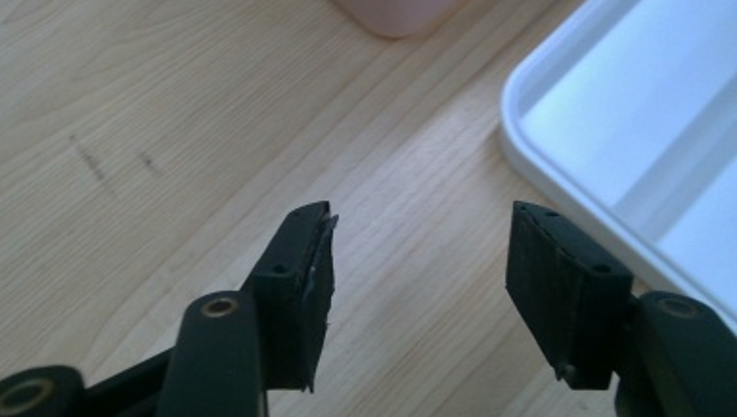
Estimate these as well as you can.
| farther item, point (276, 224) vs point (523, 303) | Point (276, 224) |
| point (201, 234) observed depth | 18.2 centimetres |
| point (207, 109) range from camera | 19.6 centimetres |
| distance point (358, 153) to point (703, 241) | 14.6 centimetres |
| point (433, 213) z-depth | 17.5 centimetres |
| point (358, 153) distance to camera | 18.4 centimetres |
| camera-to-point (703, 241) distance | 16.3 centimetres |
